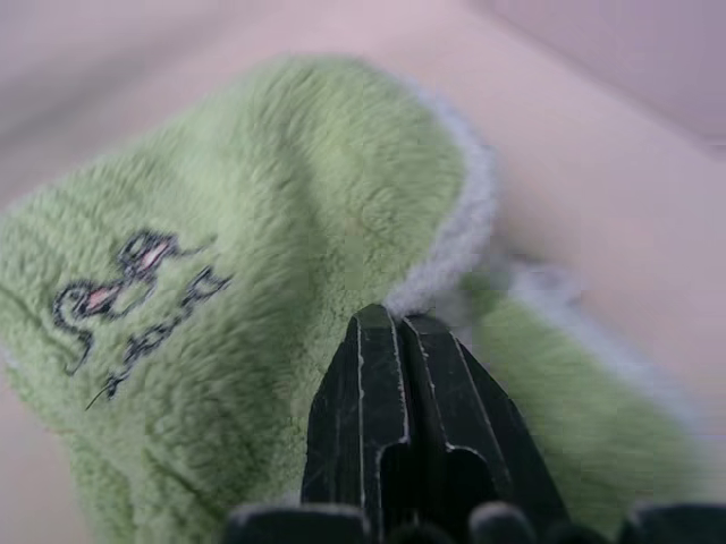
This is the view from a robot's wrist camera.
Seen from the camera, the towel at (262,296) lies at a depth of 10 cm.
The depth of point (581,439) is 9 cm.
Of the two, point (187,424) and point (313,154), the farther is point (313,154).
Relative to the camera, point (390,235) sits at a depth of 11 cm.
